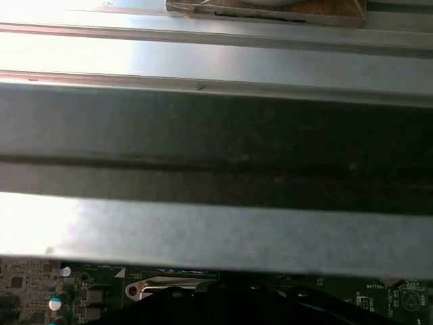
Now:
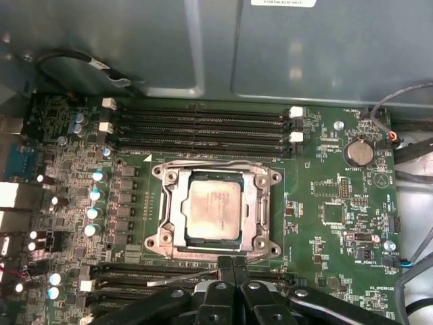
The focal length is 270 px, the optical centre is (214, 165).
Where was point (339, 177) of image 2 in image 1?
[359, 297]
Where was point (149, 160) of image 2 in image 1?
[122, 275]
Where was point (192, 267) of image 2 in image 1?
out of view
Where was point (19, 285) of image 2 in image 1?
out of view
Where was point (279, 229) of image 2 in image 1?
out of view
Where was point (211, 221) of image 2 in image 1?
out of view
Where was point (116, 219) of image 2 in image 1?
out of view
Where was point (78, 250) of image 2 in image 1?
out of view
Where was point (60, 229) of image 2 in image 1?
out of view
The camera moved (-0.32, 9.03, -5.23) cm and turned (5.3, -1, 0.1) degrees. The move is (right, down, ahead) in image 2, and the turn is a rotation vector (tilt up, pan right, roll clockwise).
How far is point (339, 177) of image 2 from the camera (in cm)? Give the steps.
In image 1: (359, 297)
Lens distortion: small
Without the rotation = (359, 297) rotated by (-5.3, 1, -0.1) degrees = (373, 331)
Parallax in y = 331 - 177 = 154 px
Pixels from centre = 331 - 165 = 166 px
Depth = (focal length * move down - pixels from centre * move ahead) / parallax = (270 * 9.03 - 166 * (-5.23)) / 154 = (2438.1 - (-868.18)) / 154 = 3306.28 / 154 = 21.5 cm
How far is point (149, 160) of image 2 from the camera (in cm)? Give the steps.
In image 1: (122, 275)
Lens distortion: small
Without the rotation = (122, 275) rotated by (-5.3, 1, -0.1) degrees = (124, 305)
Parallax in y = 305 - 160 = 145 px
Pixels from centre = 305 - 165 = 140 px
Depth = (focal length * move down - pixels from centre * move ahead) / parallax = (270 * 9.03 - 140 * (-5.23)) / 145 = (2438.1 - (-732.2)) / 145 = 3170.3 / 145 = 21.9 cm
